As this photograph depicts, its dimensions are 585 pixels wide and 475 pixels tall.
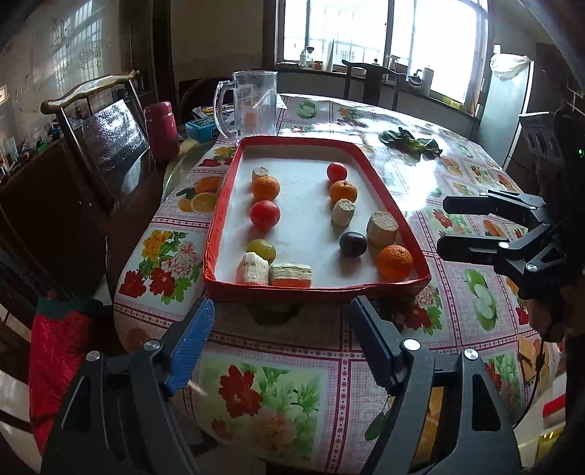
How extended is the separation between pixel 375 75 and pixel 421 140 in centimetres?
114.5

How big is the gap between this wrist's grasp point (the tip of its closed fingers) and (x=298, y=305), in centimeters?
6.3

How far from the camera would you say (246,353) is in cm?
15.7

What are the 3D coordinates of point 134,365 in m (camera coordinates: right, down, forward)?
(-0.052, 0.045, 0.058)

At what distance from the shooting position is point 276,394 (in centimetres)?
13.5

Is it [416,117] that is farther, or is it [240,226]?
[416,117]

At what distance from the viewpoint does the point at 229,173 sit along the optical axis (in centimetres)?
28.0

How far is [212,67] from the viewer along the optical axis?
4.323 feet

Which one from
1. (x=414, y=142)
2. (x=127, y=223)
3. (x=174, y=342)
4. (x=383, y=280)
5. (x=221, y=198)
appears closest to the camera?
(x=174, y=342)

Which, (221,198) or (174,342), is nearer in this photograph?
(174,342)

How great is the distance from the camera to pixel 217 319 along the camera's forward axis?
0.175 m

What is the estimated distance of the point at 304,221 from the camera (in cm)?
26.0

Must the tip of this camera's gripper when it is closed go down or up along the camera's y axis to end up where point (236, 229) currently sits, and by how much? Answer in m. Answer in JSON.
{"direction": "up", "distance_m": 0.046}

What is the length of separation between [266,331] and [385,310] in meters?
0.109

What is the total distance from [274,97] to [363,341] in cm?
40.1

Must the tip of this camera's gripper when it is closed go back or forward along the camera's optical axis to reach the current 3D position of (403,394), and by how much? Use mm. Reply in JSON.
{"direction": "back", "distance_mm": 82}

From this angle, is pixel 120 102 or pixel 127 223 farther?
pixel 120 102

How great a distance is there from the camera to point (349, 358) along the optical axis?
0.154 meters

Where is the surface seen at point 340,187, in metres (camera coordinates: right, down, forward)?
(0.073, -0.065, 0.267)

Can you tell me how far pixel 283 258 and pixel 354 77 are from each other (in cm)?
162.7

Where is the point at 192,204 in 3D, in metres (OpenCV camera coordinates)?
(-0.117, -0.047, 0.281)

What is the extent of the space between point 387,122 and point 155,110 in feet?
1.900

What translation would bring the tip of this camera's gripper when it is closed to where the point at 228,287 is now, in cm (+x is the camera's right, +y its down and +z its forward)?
(-3.9, 0.1, 3.3)

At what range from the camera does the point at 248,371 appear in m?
0.147

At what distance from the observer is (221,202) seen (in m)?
0.236

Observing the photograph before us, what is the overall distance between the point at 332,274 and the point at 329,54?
1.769m

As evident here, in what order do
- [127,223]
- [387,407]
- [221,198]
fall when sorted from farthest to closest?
[127,223] > [221,198] > [387,407]
